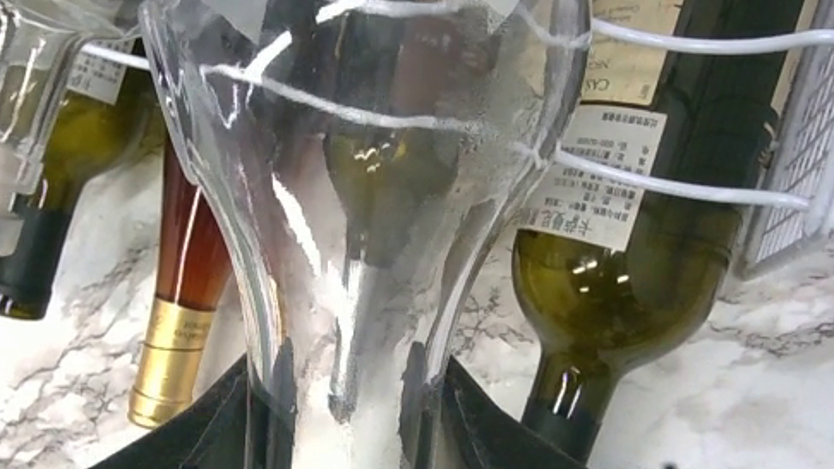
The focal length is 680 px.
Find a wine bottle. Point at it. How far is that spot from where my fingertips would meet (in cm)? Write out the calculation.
Where the fingertips would meet: pixel (354, 368), depth ≈ 14.9 cm
Wine bottle: pixel (194, 265), depth ≈ 30.9 cm
Ahead = object depth - fingertip depth = 30.9 - 14.9 = 16.0 cm
Right of the fingertips ≈ -8.0 cm
Down from the fingertips ≈ -2.6 cm
Straight-line distance = sqrt(ahead^2 + right^2 + down^2) = sqrt(16.0^2 + (-8.0)^2 + (-2.6)^2) = 18.1 cm
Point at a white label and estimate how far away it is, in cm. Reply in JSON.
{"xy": [575, 205], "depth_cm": 22.2}
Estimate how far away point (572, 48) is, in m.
0.117
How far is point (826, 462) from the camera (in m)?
0.260
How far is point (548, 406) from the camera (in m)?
0.247
